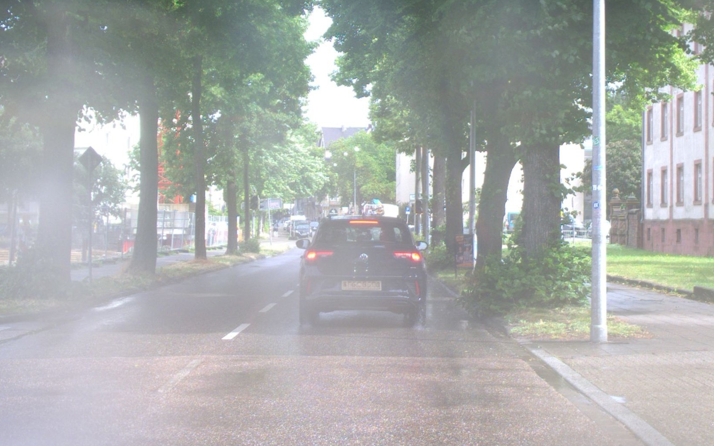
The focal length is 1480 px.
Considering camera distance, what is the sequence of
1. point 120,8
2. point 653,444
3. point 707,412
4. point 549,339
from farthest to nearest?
point 120,8 → point 549,339 → point 707,412 → point 653,444

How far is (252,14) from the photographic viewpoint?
35524 mm

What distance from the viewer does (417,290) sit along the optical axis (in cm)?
1965

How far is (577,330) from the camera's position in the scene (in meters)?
18.6

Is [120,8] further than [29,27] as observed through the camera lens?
Yes

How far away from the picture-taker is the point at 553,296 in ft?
69.9

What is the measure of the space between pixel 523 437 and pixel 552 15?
491 inches

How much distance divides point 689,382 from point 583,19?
9.56m

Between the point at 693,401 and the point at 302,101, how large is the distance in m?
54.1

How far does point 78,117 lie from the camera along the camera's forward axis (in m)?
26.8

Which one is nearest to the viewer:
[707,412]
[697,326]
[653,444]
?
[653,444]

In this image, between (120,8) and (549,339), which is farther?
(120,8)

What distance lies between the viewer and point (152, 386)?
41.2ft

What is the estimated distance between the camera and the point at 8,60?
84.5ft

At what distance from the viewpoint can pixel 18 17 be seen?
2745 cm

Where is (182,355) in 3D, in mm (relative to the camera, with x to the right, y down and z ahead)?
(-1826, 1374, 15513)

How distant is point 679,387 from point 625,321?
7537 mm

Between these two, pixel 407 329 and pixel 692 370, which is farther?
pixel 407 329

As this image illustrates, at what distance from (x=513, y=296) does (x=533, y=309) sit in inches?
23.1

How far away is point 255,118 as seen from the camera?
207ft

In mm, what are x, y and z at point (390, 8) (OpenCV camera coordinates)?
(990, -6202, 43211)

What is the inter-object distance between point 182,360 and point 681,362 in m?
4.98

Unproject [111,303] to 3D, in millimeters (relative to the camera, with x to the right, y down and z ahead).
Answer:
(-4474, 1459, 27060)
